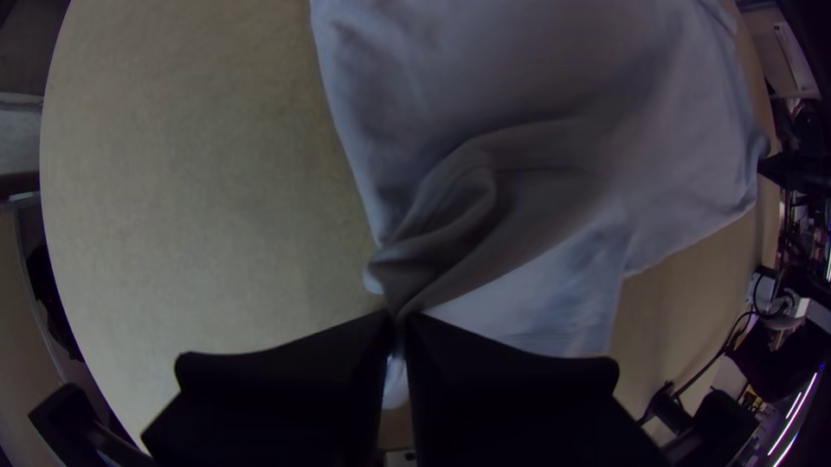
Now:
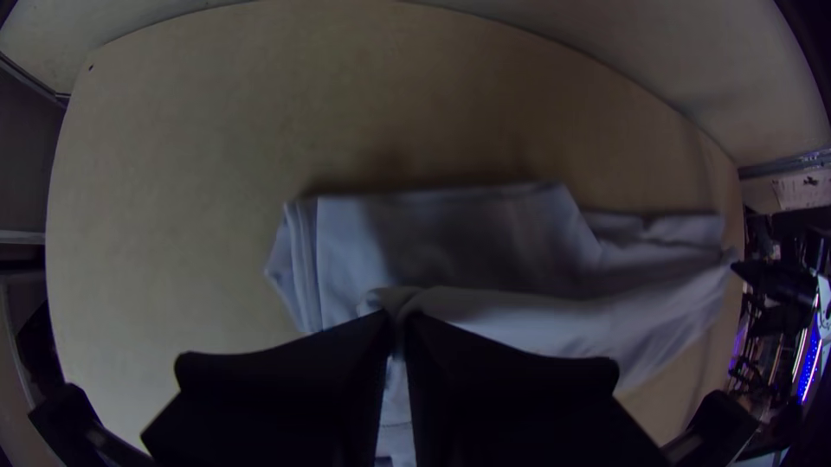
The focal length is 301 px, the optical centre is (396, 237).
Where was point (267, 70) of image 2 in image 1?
out of view
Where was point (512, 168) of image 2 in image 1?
out of view
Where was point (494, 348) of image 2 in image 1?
on the gripper
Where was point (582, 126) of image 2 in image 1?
out of view
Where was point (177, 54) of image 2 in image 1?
out of view
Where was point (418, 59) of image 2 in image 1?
out of view
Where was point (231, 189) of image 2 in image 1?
out of view
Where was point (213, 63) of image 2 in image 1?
out of view
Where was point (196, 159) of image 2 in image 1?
out of view
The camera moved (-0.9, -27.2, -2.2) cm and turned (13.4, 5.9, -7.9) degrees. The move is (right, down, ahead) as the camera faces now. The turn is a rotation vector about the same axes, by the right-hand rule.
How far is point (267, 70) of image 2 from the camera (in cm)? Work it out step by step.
In image 1: out of view, so can't triangulate
Depth by eye ~ 16.8 cm
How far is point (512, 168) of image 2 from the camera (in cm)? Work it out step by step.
In image 1: out of view, so can't triangulate
Depth by eye ~ 20.4 cm
